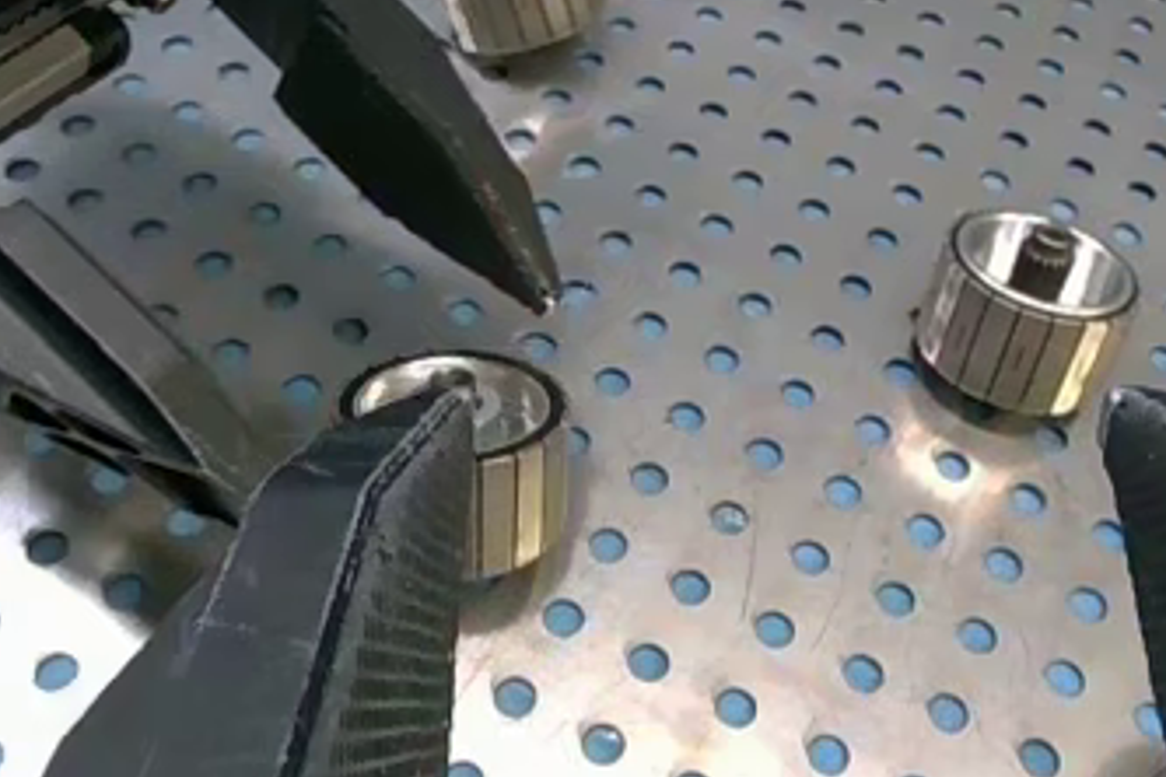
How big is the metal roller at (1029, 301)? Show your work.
True size ≈ 3.5 cm
Edges: (987, 405), (1062, 224)
Size in pixels = √((1062 − 987)² + (405 − 224)²) = 196 px
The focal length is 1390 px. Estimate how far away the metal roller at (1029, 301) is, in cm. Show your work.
Depth = focal length × true size ÷ size in pixels = 1390 × 3.5 ÷ 196 = 24.8 cm
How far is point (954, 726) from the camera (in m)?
0.212
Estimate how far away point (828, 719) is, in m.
0.210
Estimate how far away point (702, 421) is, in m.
0.244
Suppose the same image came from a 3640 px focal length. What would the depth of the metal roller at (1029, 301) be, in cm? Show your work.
Depth = focal length × true size ÷ size in pixels = 3640 × 3.5 ÷ 196 = 65.0 cm
